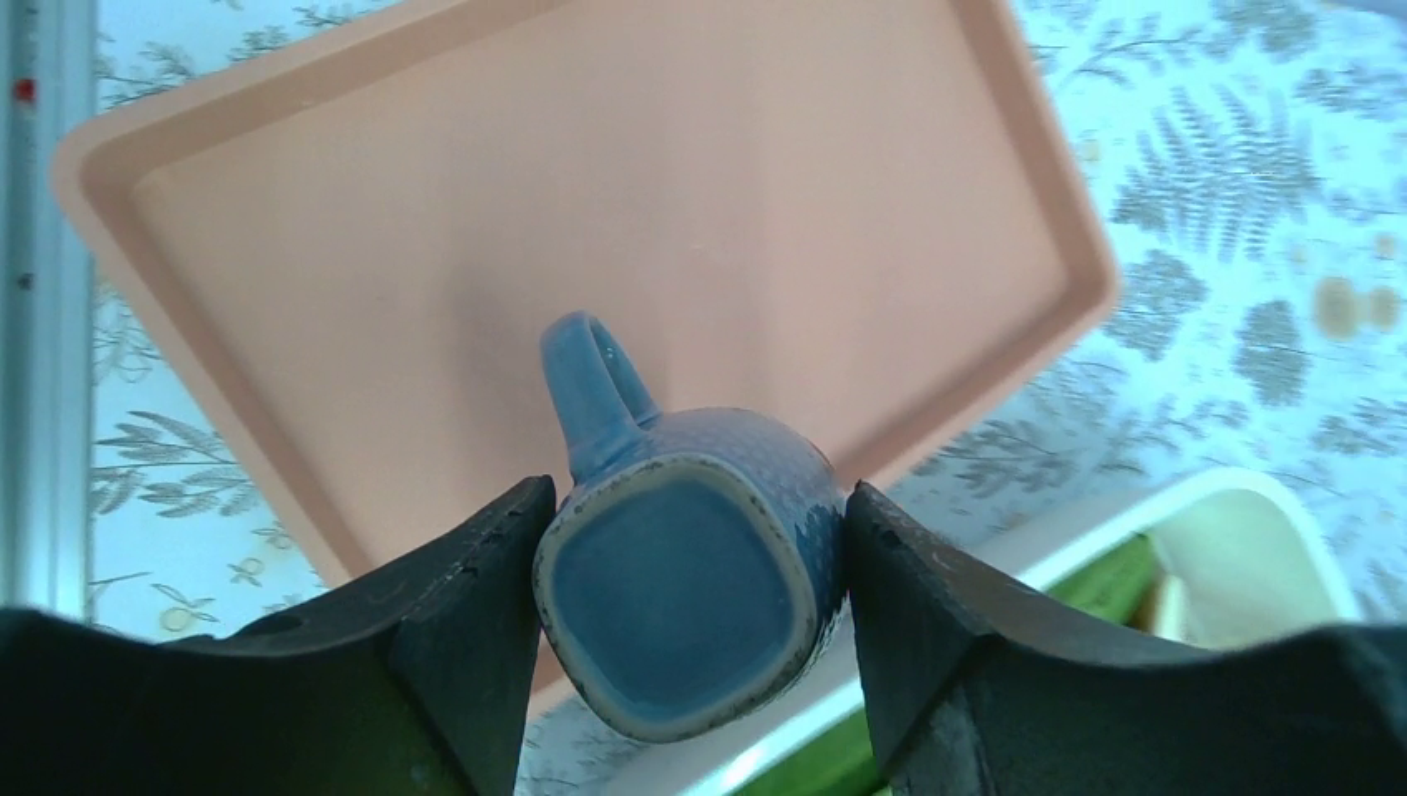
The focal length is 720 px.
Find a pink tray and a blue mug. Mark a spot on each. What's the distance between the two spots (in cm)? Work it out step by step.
Pink tray: at (500, 199), depth ≈ 25.7 cm
Blue mug: at (689, 572), depth ≈ 10.9 cm
Difference in the image plane ≈ 12.3 cm
Depth difference = 25.7 - 10.9 = 14.8 cm
Total distance = √(difference in the image plane² + depth difference²) = √(12.3² + 14.8²) = 19.2 cm
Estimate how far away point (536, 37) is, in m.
0.262
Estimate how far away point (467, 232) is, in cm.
25.4
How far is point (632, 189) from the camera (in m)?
0.272
